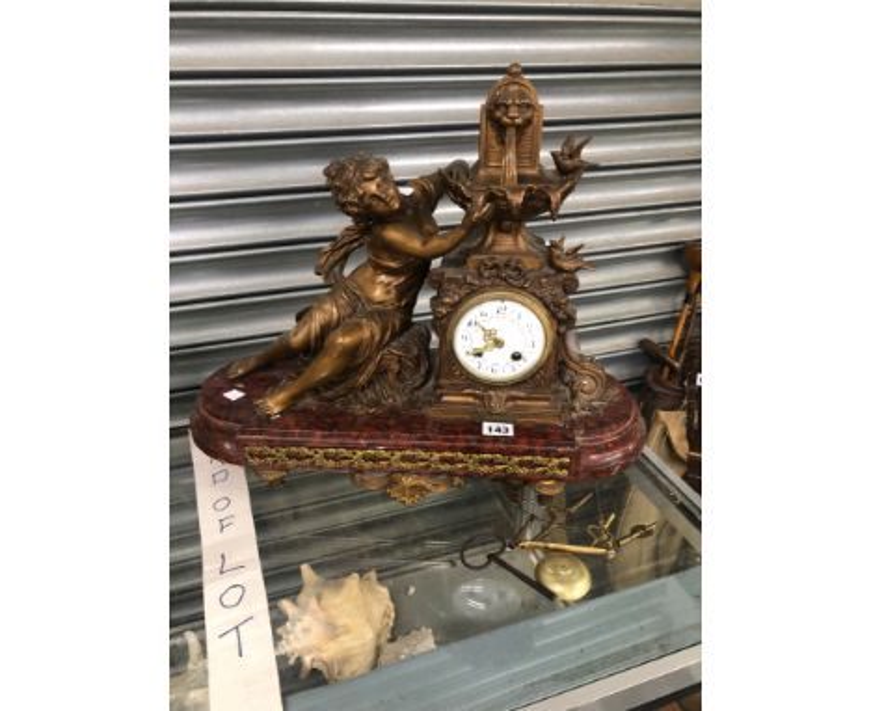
Can you tell whether the mantel clock is broader than 0.2 m? Return a boolean.
true

Figure out the length of the brass ornament at (406, 460).
That's around 0.318 m.

Would you mind estimating how wide the white enamel clock dial is?
Maybe 0.093 m.

Before I do anything, I need to know how wide the conch shell is.
Roughly 0.117 m.

